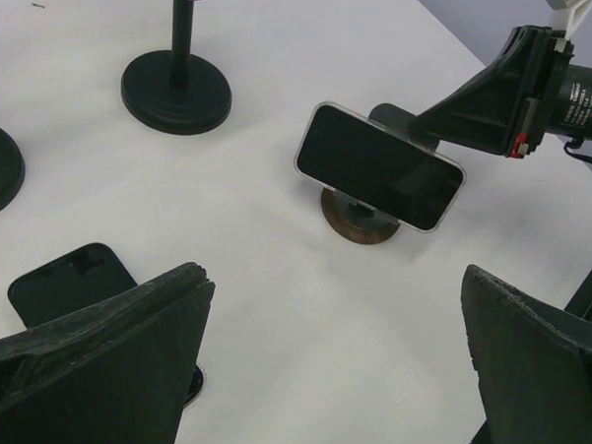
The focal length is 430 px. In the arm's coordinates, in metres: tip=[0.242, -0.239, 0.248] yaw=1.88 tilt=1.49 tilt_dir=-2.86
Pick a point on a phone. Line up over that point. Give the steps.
Phone: pixel (403, 180)
Where the gripper would land: (237, 403)
Offset right in the image: about 0.107 m
Offset up in the image: about 0.181 m
Image right, in the arm's axes = (cos(yaw), sin(yaw)) = (cos(1.88), sin(1.88)) = (-0.304, 0.953)
Image up, in the arm's axes = (-sin(yaw), cos(yaw)) = (-0.953, -0.304)
Move = offset right * image right + offset up * image up = 0.107 * (-0.304, 0.953) + 0.181 * (-0.953, -0.304) = (-0.205, 0.047) m
Target = tip + move = (0.242, -0.239) + (-0.205, 0.047) = (0.037, -0.192) m
Length of the move = sqrt((-0.205)^2 + 0.047^2) = 0.210 m
Lined up before the move (within 0.02 m)? 0.210 >= 0.02, so no
